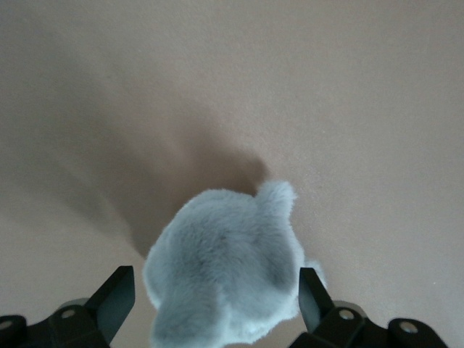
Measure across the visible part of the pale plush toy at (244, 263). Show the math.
Actual size ≈ 9.0 cm
Opposite edges: (143, 278), (303, 256)
Size in pixels = √((303 − 143)² + (278 − 256)²) = 162 px
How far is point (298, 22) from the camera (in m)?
0.157
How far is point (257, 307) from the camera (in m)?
0.142
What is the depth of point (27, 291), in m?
0.187
